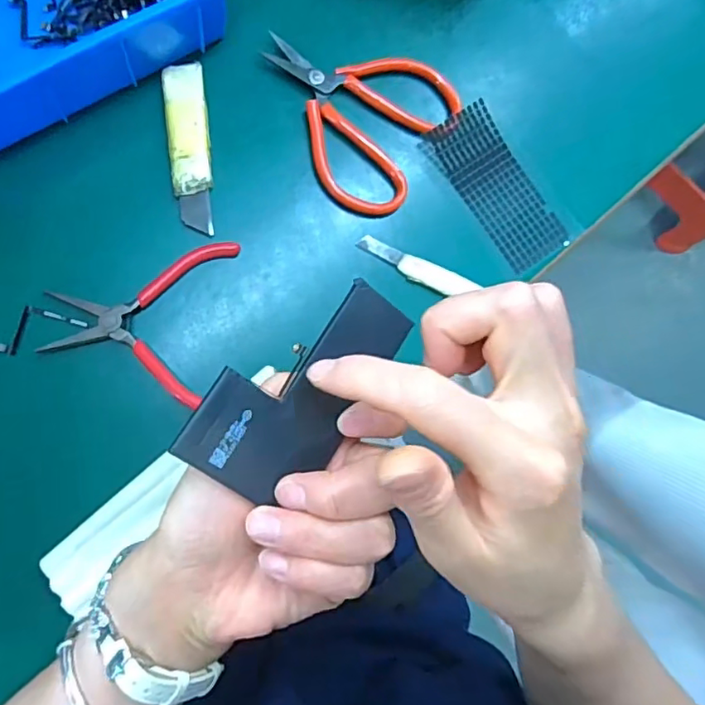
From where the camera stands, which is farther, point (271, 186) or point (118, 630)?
point (271, 186)

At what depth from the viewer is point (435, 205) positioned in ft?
1.196

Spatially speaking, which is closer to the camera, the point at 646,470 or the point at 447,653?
the point at 447,653

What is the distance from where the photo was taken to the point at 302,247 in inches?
13.96

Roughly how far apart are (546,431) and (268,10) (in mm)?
305

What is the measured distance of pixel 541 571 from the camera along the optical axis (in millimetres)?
217

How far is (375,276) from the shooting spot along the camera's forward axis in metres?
0.355

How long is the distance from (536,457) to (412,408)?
40 mm

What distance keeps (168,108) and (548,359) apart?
0.851 ft

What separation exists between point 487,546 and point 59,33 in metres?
0.354

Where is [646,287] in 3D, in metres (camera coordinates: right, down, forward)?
(0.630, -0.153, 1.359)

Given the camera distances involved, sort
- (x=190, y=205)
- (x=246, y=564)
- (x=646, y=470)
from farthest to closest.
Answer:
(x=646, y=470), (x=190, y=205), (x=246, y=564)

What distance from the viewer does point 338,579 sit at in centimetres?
21.9

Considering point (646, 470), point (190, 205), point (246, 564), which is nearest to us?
point (246, 564)

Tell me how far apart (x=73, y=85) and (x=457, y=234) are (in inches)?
9.67

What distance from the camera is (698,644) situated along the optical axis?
1.963 feet

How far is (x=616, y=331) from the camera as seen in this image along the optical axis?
4.836ft

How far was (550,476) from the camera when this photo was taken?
0.193 metres

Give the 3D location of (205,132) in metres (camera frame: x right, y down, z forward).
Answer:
(-0.090, -0.134, 0.329)

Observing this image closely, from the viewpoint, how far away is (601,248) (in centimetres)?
132.7

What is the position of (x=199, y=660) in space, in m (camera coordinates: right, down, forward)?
(-0.066, 0.129, 0.250)

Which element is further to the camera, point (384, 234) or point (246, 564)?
point (384, 234)

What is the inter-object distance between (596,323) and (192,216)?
1.336 meters
